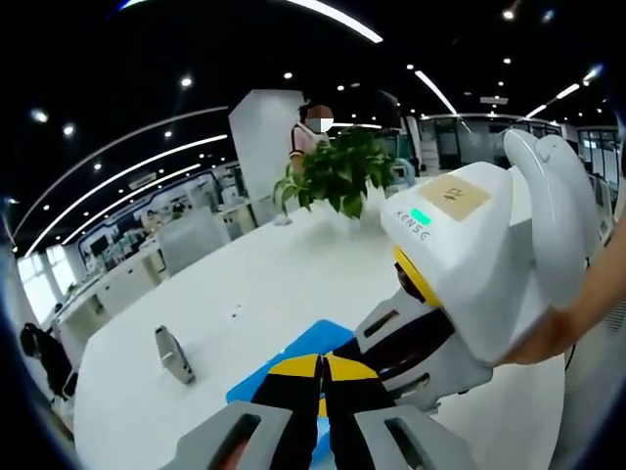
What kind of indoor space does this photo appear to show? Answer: It looks like a large open-plan office with a dark ceiling and bright strip lights.
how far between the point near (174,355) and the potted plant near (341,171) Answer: around 54 cm
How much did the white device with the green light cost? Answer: Can't tell from the photo
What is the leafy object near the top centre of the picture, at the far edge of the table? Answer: A green plant
